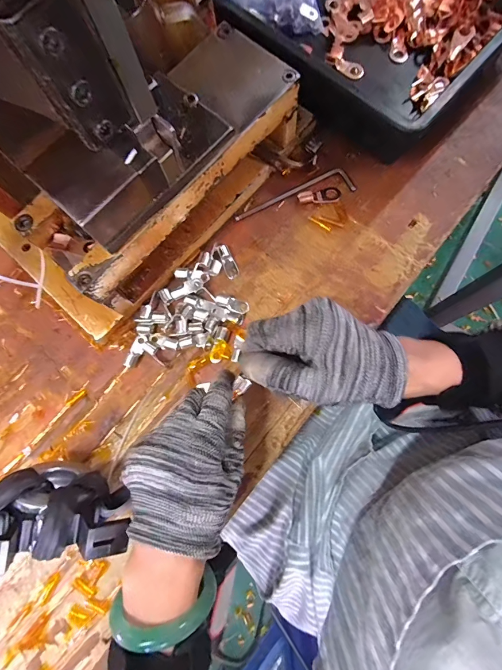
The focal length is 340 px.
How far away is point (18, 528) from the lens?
0.22m

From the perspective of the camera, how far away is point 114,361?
0.32m

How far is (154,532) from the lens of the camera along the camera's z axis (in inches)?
8.44

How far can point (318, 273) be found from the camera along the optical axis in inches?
12.67

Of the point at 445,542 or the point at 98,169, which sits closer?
the point at 445,542

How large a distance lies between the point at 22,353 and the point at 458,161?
46.6 cm

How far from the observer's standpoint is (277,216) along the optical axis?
13.23 inches

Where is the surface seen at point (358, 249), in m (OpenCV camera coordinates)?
(0.103, -0.082, 0.323)

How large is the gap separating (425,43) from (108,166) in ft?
1.20

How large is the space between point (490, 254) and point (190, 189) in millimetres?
1101

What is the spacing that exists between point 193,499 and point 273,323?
12.2 centimetres

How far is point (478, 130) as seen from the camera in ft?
1.12

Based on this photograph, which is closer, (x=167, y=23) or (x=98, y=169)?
(x=98, y=169)

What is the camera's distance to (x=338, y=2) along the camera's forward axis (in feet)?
1.21

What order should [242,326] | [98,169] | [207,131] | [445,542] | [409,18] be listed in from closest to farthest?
[445,542]
[98,169]
[207,131]
[242,326]
[409,18]

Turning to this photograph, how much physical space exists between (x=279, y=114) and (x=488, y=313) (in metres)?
0.98

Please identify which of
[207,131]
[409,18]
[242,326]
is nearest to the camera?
[207,131]

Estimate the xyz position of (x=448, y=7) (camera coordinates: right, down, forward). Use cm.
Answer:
(20.5, -34.0, 35.1)

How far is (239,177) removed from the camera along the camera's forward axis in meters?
0.33

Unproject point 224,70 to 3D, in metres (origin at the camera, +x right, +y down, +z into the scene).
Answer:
(-0.022, -0.215, 0.274)

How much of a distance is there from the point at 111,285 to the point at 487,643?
0.30 meters

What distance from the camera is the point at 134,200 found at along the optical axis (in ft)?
0.75
